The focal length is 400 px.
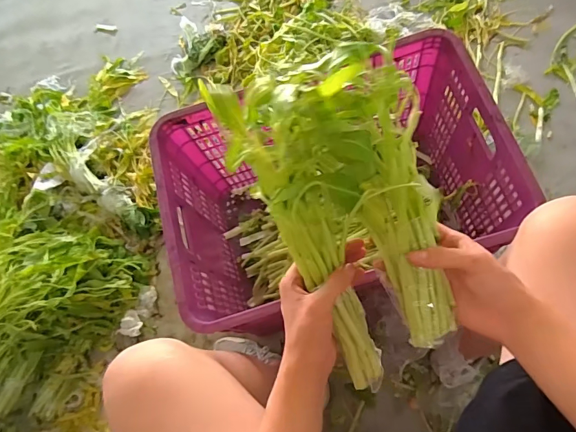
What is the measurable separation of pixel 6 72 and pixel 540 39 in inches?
67.35

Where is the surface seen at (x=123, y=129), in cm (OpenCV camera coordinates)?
(-48.9, -25.8, 122.1)

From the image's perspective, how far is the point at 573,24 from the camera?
1154mm

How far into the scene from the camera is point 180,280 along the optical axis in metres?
0.67

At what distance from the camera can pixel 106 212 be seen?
45.05 inches

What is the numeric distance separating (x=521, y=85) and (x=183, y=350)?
3.586ft

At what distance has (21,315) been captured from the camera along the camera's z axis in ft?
3.08

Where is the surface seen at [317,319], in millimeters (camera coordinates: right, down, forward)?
(31, 107, 409)

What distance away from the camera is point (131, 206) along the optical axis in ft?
3.69

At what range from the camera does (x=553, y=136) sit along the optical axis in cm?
102.2

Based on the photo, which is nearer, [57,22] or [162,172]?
[162,172]

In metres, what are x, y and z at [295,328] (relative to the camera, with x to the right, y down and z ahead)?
(0.009, 0.118, 0.417)

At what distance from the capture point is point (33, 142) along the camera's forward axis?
1.23 m

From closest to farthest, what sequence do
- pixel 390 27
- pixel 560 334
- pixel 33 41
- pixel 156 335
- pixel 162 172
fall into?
pixel 560 334, pixel 162 172, pixel 156 335, pixel 390 27, pixel 33 41

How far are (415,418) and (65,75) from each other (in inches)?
55.52

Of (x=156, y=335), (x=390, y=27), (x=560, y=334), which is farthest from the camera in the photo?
(x=390, y=27)

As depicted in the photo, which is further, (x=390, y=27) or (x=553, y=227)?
(x=390, y=27)

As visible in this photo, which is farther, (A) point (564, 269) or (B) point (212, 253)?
(B) point (212, 253)

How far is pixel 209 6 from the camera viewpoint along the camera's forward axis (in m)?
1.36

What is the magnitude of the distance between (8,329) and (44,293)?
10.0cm

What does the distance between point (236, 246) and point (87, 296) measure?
0.37 m

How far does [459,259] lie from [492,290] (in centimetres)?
4.3

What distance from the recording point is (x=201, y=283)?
0.76 meters
